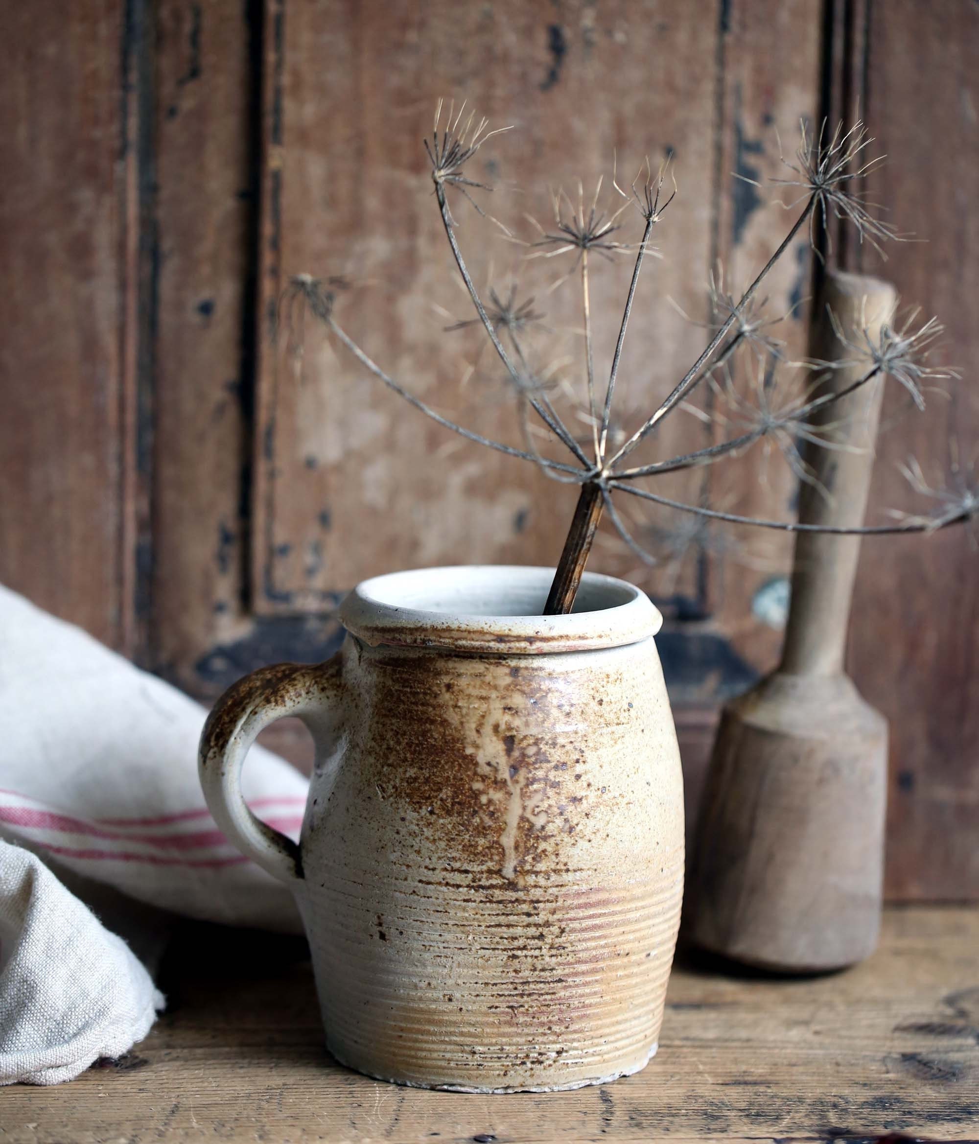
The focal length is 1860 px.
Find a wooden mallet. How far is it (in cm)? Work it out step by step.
Location: (806, 718)
Endpoints: (778, 970), (864, 278)
Apparent span = sqrt((864 - 778)**2 + (970 - 278)**2) = 697 px
Actual span ~ 28.2 cm
Distance from the camera = focal length * actual span / apparent span = 1860 * 28.2 / 697 = 75.3 cm
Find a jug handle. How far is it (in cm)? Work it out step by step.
Location: (237, 742)
Endpoints: (239, 848), (276, 665)
Apparent span = sqrt((276 - 239)**2 + (848 - 665)**2) = 187 px
Actual span ~ 6.6 cm
Distance from the camera = focal length * actual span / apparent span = 1860 * 6.6 / 187 = 65.6 cm
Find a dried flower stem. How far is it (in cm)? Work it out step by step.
Location: (788, 525)
Endpoints: (606, 484), (967, 518)
Apparent span = sqrt((967 - 606)**2 + (518 - 484)**2) = 363 px
Actual span ~ 12.9 cm
Distance from the camera = focal length * actual span / apparent span = 1860 * 12.9 / 363 = 66.1 cm
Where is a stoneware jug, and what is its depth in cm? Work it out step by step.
Location: (479, 827)
Endpoints: (438, 571), (521, 1088)
Apparent span = sqrt((521 - 438)**2 + (1088 - 571)**2) = 524 px
Actual span ~ 17.8 cm
Distance from the camera = focal length * actual span / apparent span = 1860 * 17.8 / 524 = 63.2 cm
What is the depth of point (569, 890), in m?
0.627
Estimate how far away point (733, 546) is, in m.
0.858
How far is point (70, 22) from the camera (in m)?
0.803
